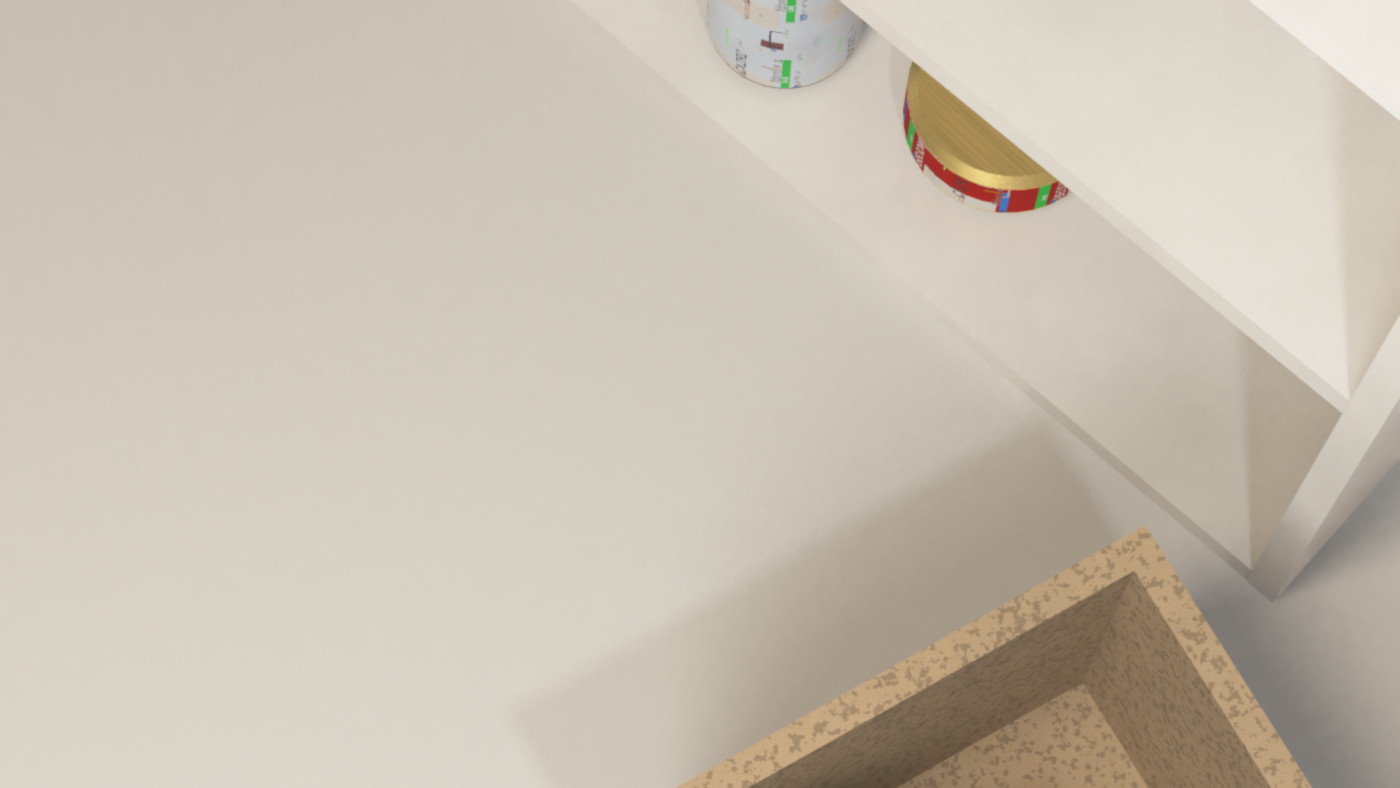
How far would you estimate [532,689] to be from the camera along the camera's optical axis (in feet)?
4.725

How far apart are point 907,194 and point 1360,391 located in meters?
0.315

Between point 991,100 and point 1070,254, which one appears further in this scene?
point 1070,254

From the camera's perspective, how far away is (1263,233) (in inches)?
49.48

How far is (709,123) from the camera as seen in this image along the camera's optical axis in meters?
1.511

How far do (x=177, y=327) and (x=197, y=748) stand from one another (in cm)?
17.8

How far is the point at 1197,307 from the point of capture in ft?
4.853

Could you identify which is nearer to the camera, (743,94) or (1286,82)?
(1286,82)

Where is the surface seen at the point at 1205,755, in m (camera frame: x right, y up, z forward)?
(0.185, -0.132, 1.319)

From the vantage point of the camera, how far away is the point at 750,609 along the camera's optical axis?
4.762ft

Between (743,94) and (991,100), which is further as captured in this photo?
(743,94)

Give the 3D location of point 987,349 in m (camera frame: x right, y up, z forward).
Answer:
(0.118, 0.018, 1.473)

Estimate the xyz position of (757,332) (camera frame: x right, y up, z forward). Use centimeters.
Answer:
(2.4, 2.5, 148.9)

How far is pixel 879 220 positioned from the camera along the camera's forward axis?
4.888 feet

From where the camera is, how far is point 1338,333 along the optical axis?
124.5 cm

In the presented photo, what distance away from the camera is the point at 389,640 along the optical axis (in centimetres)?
144.6

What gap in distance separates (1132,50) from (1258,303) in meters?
0.103

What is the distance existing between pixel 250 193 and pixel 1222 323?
1.336 ft

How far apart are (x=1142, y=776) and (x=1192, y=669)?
0.160m

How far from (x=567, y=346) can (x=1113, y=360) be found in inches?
8.83

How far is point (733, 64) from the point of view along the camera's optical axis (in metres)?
1.501
